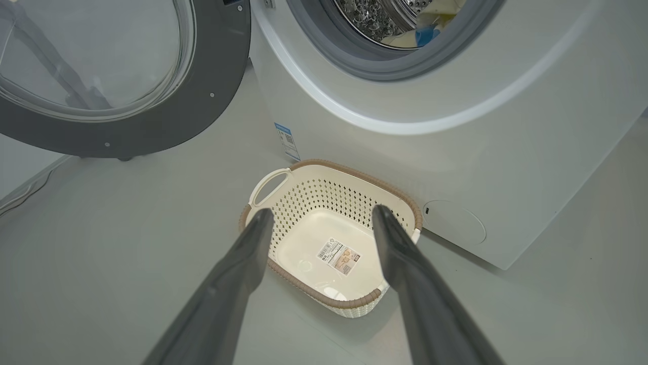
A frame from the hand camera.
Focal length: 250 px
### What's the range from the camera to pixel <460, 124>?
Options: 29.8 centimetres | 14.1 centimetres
29.8 centimetres

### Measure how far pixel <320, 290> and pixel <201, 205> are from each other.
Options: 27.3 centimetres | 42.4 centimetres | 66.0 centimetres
42.4 centimetres

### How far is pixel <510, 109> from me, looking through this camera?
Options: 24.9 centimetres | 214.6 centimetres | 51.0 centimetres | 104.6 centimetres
24.9 centimetres

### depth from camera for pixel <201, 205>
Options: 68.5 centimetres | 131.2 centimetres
68.5 centimetres

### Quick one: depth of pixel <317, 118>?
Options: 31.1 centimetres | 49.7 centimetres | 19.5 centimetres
49.7 centimetres

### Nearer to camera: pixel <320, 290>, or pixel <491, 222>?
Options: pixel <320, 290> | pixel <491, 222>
pixel <491, 222>

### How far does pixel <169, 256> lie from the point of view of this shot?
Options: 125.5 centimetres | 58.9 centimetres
58.9 centimetres

